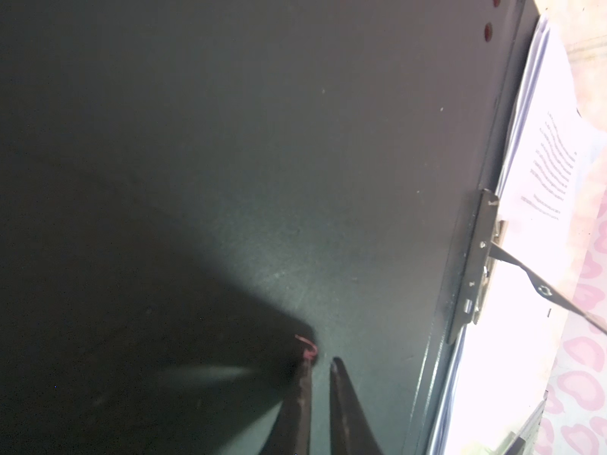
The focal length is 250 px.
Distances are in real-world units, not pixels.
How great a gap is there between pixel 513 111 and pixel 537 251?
16.8cm

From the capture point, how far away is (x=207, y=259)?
2.56 inches

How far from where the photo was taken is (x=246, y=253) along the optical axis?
0.230 ft

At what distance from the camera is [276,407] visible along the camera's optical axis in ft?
0.283

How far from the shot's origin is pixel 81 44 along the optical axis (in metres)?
0.046

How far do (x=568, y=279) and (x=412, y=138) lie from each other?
49.9 centimetres

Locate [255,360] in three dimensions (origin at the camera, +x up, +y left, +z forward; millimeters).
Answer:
(-38, 14, 78)

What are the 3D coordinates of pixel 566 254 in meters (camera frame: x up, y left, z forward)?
(-0.035, -0.364, 0.328)

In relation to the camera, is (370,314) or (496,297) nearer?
(370,314)

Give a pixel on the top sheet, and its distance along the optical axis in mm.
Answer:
[547, 157], 195 mm

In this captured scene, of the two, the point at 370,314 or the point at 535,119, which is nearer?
the point at 370,314

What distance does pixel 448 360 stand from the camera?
0.164m

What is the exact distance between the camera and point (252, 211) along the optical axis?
69 mm

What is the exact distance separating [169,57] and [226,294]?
5.2cm

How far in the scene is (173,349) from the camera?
65 mm

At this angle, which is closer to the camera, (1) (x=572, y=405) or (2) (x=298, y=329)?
(2) (x=298, y=329)

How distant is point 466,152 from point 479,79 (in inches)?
1.26

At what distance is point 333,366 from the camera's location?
0.087 metres
